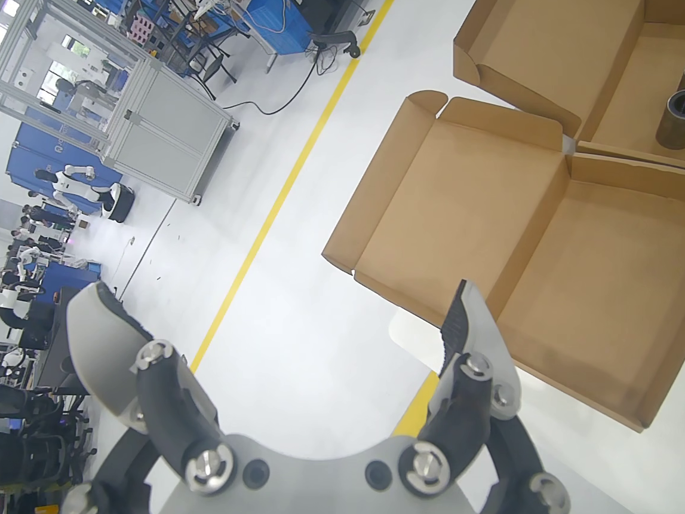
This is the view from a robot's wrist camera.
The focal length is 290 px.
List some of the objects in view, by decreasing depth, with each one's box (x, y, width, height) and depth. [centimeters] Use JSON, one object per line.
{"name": "white humanoid robot", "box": [35, 165, 100, 58], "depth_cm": 406.2}
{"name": "blue cabinet", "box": [36, 262, 64, 40], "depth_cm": 328.9}

